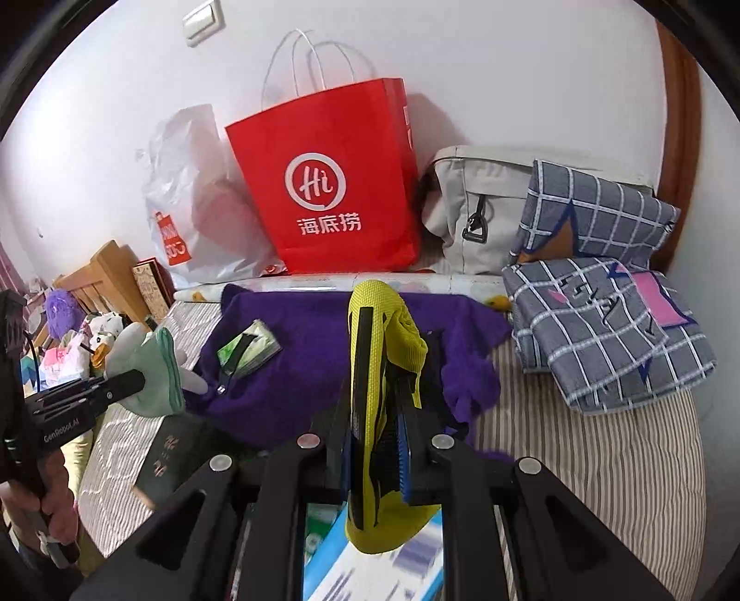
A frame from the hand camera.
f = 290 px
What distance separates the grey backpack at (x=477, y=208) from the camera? 331 mm
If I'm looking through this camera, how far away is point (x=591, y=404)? 206 mm
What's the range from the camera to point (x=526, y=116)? 309 mm
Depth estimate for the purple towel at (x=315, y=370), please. 326 mm
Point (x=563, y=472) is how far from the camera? 194 mm
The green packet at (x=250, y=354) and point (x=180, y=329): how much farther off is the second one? 113 mm
